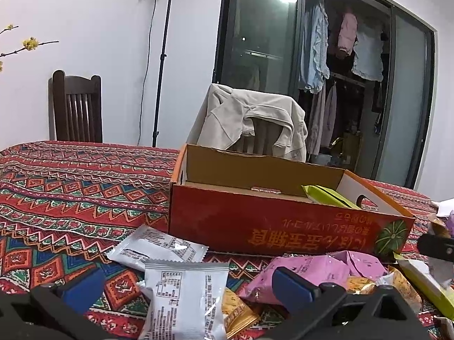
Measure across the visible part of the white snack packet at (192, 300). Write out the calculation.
True size ≈ 4.9 cm
Edges: (150, 299), (222, 301)
Apparent size = √((222 - 150)² + (301 - 299)²) = 72 px
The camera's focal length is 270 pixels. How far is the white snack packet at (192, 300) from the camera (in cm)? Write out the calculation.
Depth = focal length × true size / apparent size = 270 × 4.9 / 72 = 18.4 cm
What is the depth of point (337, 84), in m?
2.83
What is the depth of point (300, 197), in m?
0.48
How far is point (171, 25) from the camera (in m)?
1.57
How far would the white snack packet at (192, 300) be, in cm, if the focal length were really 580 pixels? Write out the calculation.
Depth = focal length × true size / apparent size = 580 × 4.9 / 72 = 39.5 cm
